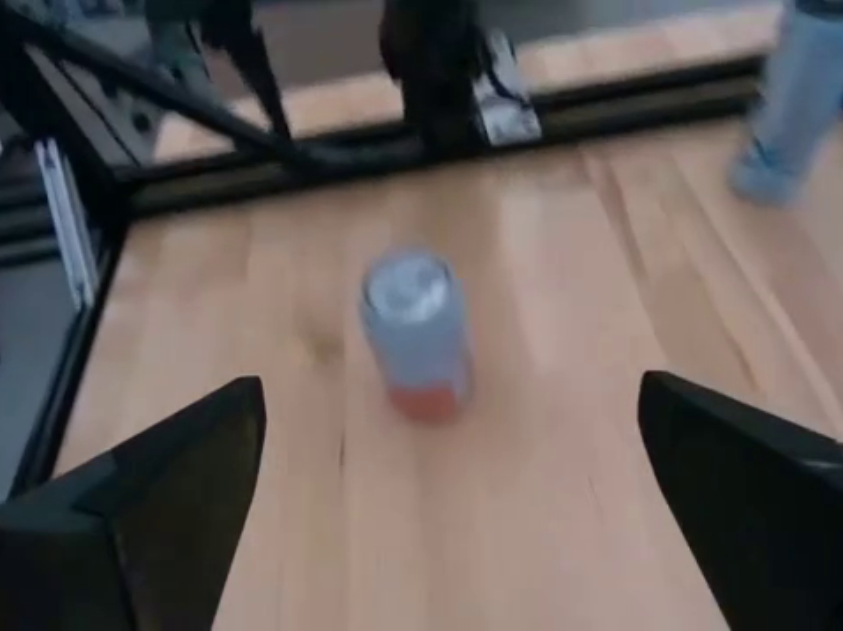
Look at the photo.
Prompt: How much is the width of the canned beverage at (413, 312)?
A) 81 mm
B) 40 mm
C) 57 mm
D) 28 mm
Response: C

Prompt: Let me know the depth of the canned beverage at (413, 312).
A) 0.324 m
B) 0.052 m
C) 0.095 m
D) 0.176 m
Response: A

